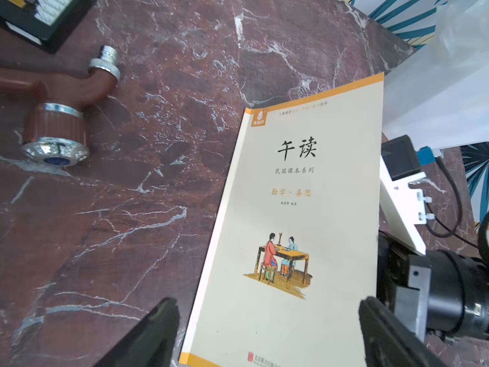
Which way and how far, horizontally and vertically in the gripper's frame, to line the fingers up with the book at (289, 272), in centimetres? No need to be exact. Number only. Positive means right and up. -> 2, -6
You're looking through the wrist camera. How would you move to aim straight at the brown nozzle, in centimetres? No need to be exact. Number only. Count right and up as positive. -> -15, 4
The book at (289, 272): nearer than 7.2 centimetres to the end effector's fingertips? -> No
